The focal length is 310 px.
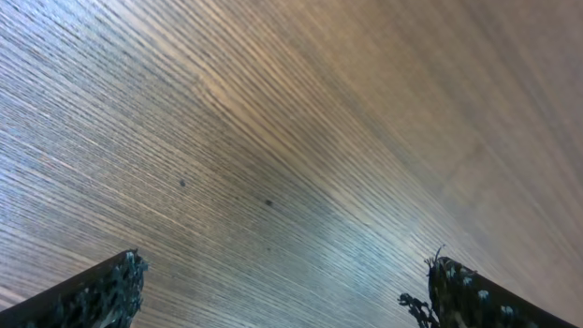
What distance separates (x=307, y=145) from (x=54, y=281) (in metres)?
0.139

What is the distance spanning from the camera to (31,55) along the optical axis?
0.389 ft

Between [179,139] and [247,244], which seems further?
[247,244]

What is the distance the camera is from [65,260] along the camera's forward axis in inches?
5.52

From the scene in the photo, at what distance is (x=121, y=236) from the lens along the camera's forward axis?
146 mm

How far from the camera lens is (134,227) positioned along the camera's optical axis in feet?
0.481

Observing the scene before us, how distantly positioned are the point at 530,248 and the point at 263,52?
0.910 feet

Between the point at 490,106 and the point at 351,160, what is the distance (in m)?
0.111

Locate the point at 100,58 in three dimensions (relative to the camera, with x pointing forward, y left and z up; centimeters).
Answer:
(12.6, 8.0, 4.4)

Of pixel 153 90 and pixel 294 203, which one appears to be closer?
pixel 153 90

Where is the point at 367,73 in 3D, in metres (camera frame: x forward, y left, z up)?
(0.169, -0.042, 0.050)

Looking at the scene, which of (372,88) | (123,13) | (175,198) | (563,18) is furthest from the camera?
(563,18)

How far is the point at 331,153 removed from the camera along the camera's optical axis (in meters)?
0.173

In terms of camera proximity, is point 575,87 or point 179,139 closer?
point 179,139

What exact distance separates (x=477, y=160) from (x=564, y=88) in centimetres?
9.3

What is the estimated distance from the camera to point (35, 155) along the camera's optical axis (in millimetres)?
126

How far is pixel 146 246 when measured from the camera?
0.495ft

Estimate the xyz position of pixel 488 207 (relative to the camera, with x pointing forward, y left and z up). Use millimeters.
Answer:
(228, -149, -33)

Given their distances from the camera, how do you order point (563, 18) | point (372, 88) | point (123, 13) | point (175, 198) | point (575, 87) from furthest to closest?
1. point (575, 87)
2. point (563, 18)
3. point (372, 88)
4. point (175, 198)
5. point (123, 13)

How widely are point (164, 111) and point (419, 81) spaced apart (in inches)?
5.68

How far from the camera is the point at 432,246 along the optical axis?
218 mm

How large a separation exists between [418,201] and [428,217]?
0.016 meters

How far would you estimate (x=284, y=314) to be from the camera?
18.9 centimetres
